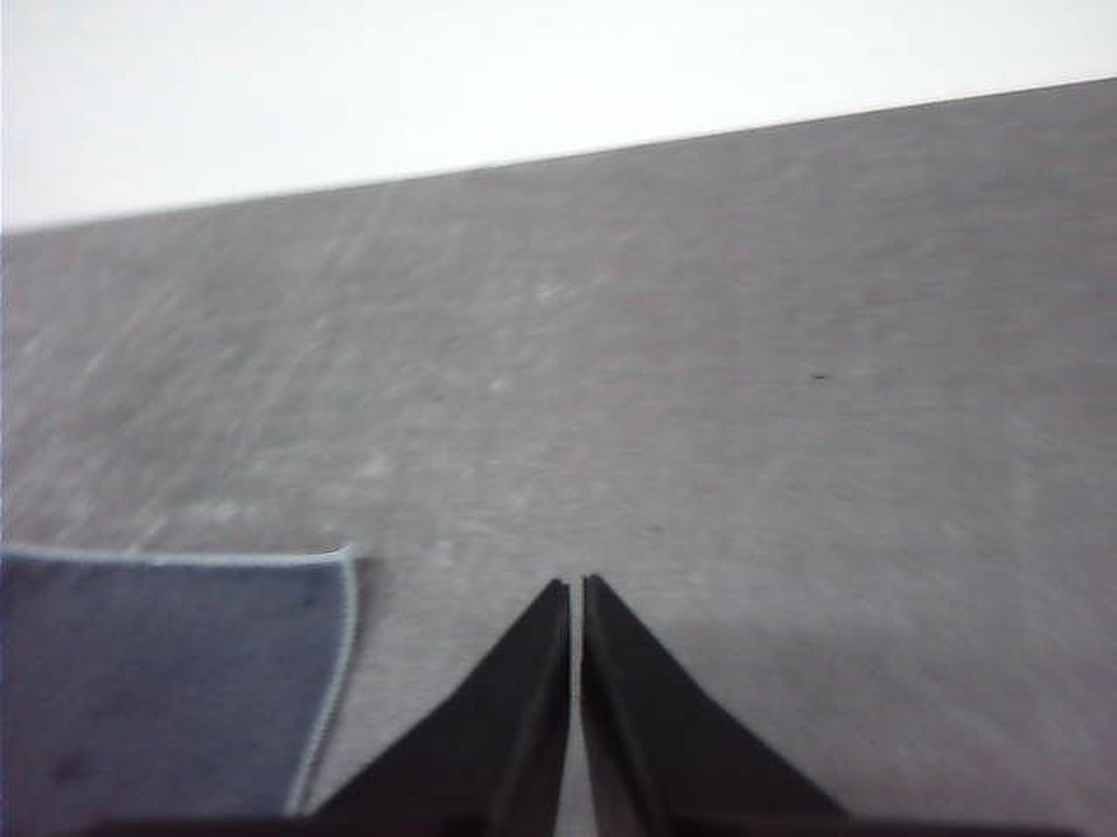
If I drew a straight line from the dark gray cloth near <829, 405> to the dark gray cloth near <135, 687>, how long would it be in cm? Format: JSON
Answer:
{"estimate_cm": 37.5}
